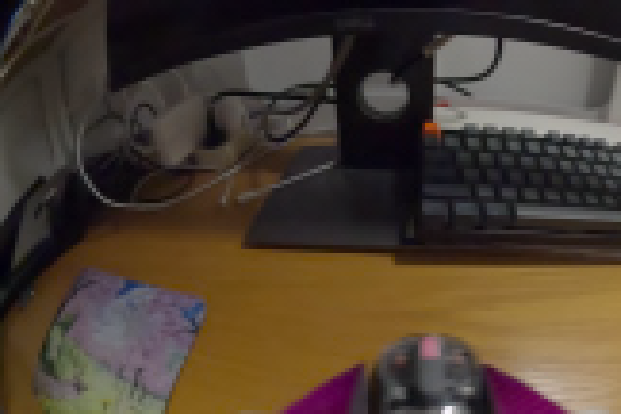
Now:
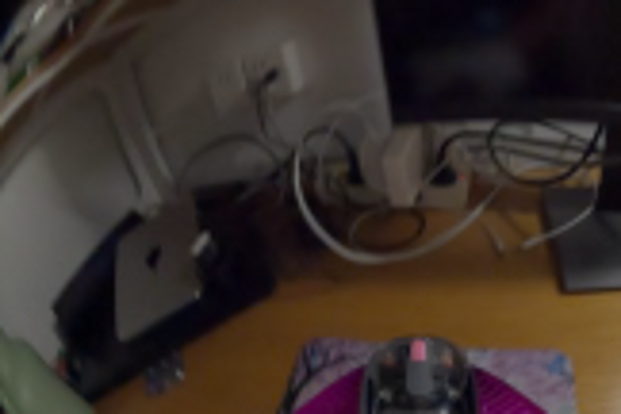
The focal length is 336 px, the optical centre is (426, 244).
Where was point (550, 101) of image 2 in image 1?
[187, 44]
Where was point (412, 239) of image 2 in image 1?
[173, 195]
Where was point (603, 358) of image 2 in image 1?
[240, 318]
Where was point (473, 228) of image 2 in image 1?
[220, 185]
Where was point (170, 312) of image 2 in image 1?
[33, 246]
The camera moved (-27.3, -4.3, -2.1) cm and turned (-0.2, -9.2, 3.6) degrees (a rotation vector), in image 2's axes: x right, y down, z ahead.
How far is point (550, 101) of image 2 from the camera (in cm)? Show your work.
In image 1: (187, 44)
Lens distortion: too large to triangulate
Estimated depth: about 23.2 cm
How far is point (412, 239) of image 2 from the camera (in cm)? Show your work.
In image 1: (173, 195)
Lens distortion: too large to triangulate
Estimated depth: about 43.4 cm
